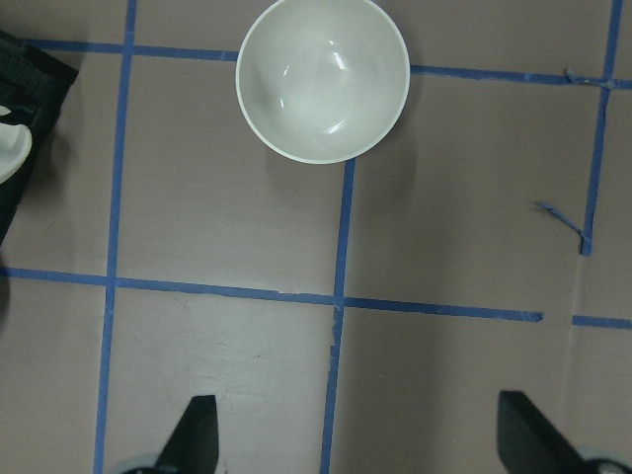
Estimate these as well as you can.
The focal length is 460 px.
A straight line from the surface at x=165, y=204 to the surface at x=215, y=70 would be 14.6 cm long.
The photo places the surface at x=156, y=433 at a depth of 48.7 cm.
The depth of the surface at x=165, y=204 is 47.4 cm.
